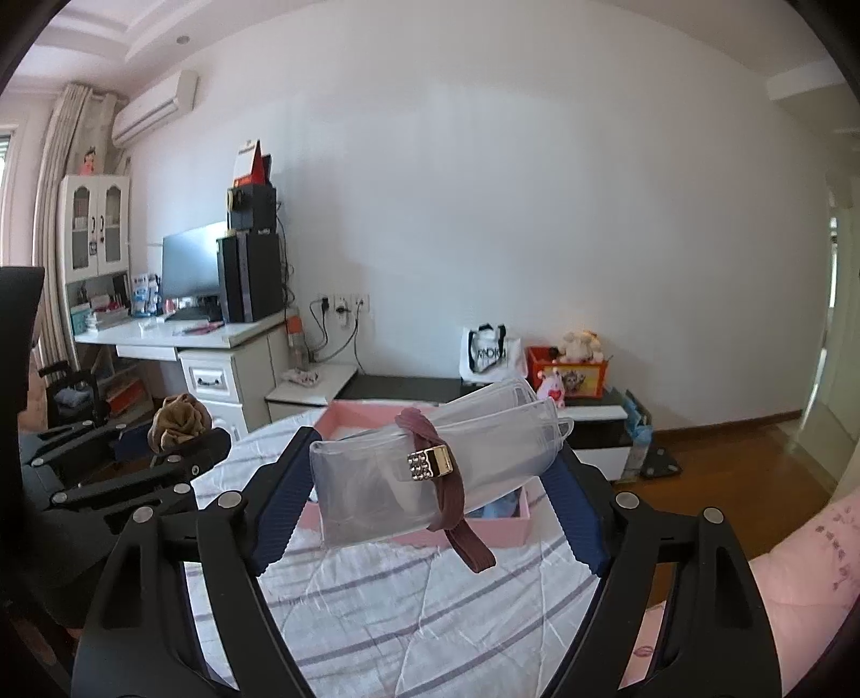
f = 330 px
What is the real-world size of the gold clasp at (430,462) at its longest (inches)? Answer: Probably 0.5 inches.
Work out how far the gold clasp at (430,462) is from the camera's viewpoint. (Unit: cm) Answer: I'd say 9.3 centimetres.
